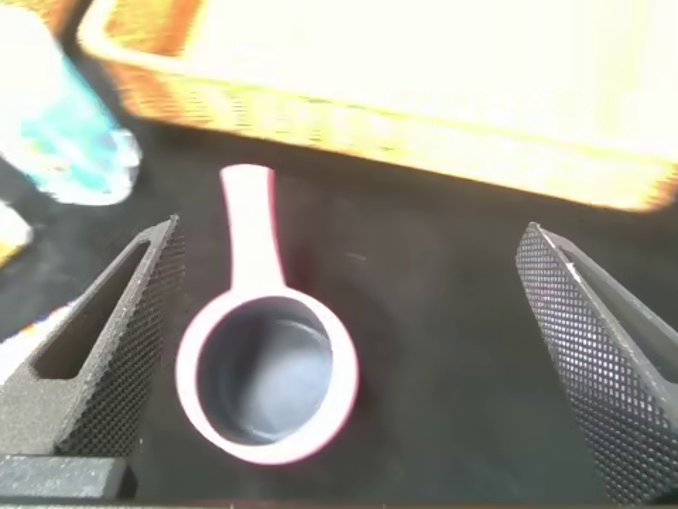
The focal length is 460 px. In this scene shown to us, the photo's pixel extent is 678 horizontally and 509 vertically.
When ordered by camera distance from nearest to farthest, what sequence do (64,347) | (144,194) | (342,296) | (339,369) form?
(64,347)
(339,369)
(342,296)
(144,194)

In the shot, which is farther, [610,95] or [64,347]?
[610,95]

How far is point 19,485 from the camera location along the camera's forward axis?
59 mm

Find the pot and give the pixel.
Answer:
[271, 375]

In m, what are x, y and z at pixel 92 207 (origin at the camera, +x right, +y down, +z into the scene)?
(-0.183, -0.035, 0.330)

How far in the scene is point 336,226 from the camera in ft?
1.041

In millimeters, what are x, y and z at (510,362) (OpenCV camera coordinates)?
(104, 66, 284)

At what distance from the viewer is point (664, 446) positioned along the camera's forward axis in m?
0.075

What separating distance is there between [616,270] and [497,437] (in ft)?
0.434

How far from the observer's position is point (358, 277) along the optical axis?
0.305 meters

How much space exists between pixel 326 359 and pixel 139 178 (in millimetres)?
195

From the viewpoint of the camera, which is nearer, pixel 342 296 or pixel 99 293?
pixel 99 293

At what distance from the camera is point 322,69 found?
0.358 m

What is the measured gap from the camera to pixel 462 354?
286 mm

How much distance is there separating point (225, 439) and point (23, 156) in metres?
0.206

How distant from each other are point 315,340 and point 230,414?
2.72 inches

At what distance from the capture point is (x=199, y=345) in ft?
0.789

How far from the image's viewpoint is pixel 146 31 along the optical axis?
34.4cm
